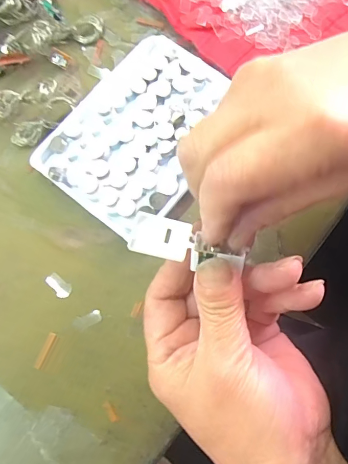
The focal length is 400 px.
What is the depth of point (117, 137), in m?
0.265
